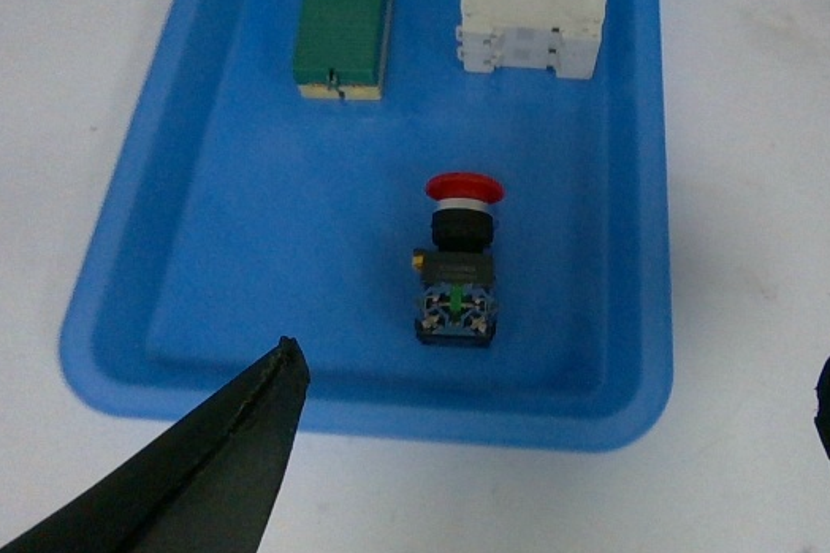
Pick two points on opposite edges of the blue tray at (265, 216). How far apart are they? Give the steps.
Real span ≈ 25.8 cm
Edge pixels: (131, 129), (665, 170)
Span in pixels = √((665 - 131)² + (170 - 129)²) = 536 px
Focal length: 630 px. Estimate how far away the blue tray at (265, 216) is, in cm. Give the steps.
Depth = focal length × real span / span in pixels = 630 × 25.8 / 536 = 30.3 cm
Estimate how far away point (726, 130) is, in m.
0.354
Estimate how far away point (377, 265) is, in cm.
31.2
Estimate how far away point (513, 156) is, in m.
0.338
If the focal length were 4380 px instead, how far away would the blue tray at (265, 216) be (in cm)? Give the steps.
Depth = focal length × real span / span in pixels = 4380 × 25.8 / 536 = 210.8 cm
